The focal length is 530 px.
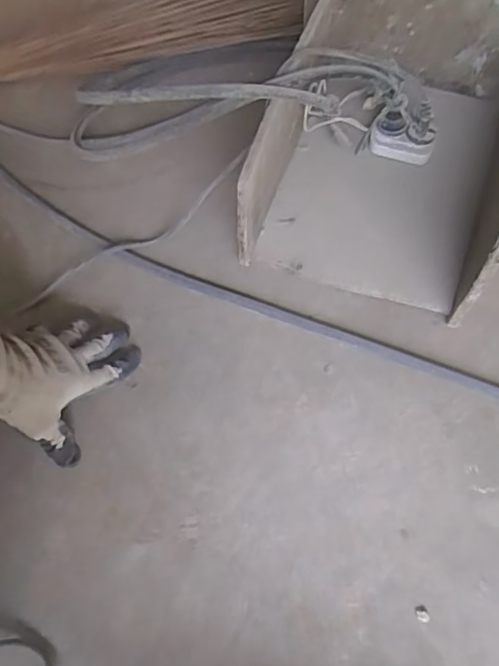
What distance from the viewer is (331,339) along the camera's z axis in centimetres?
58.7

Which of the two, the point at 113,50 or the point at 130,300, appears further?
the point at 113,50

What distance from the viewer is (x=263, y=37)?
0.79 m

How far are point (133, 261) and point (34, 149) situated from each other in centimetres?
23.9

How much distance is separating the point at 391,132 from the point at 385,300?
0.697ft

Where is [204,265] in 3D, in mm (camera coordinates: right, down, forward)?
(-54, -81, 650)

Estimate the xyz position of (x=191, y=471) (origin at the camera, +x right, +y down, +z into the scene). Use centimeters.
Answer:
(-5.8, 14.0, 52.7)

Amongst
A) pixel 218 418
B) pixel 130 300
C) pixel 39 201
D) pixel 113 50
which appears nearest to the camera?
pixel 218 418

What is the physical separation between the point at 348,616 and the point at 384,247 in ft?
1.31

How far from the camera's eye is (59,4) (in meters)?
1.04

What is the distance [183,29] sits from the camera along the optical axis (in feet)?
2.56

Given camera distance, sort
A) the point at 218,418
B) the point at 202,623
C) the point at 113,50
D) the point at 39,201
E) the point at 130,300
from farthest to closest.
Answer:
the point at 113,50, the point at 39,201, the point at 130,300, the point at 218,418, the point at 202,623

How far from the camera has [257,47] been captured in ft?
2.62

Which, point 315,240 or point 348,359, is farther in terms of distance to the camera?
point 315,240

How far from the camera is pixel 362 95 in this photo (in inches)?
26.26

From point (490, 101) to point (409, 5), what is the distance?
0.556 ft

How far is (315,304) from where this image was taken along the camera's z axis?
61.9cm

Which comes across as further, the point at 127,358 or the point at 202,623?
the point at 127,358

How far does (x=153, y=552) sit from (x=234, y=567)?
0.256 feet

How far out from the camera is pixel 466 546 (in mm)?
483

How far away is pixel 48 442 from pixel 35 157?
40.9cm

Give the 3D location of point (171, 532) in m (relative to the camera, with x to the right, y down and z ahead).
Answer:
(-0.074, 0.192, 0.500)

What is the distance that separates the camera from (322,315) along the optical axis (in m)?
0.61
